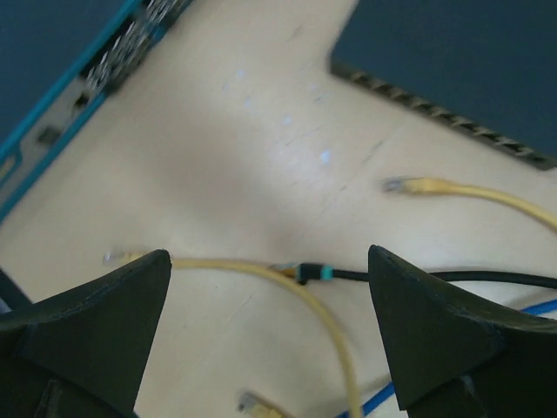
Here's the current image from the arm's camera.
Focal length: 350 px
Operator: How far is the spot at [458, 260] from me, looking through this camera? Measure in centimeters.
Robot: 22.7
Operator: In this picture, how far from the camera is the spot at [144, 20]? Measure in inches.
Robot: 9.7
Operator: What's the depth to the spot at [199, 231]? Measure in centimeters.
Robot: 25.3
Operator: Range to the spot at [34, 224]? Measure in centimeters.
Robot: 27.2
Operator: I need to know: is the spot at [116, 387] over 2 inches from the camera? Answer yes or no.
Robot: Yes.
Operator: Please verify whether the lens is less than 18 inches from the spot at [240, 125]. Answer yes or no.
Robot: Yes.
